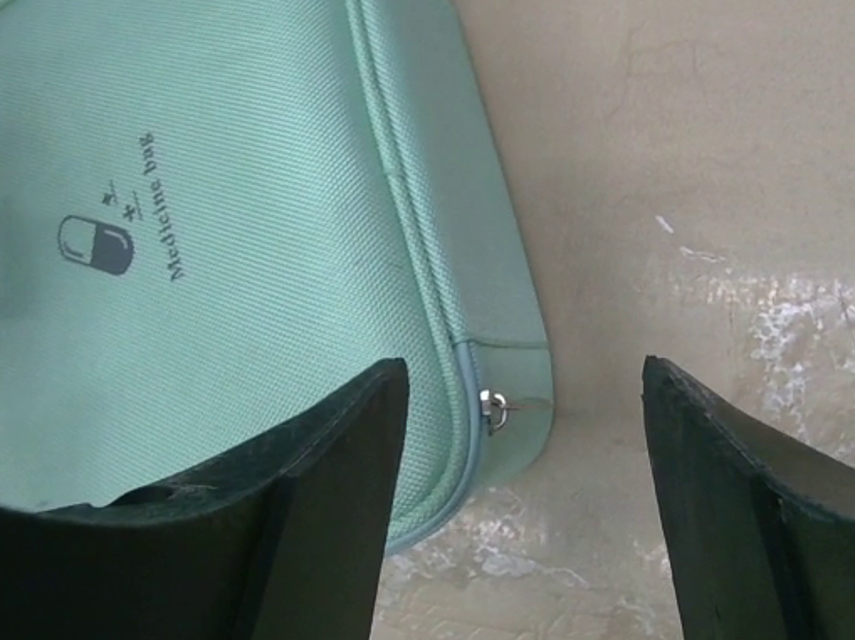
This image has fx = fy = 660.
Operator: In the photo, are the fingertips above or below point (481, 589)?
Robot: above
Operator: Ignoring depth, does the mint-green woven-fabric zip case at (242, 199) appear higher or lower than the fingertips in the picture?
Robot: higher
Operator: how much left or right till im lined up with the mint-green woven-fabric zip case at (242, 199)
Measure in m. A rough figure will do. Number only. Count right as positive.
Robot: -0.09
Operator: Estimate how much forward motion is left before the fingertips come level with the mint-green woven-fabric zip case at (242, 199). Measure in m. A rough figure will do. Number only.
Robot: 0.08
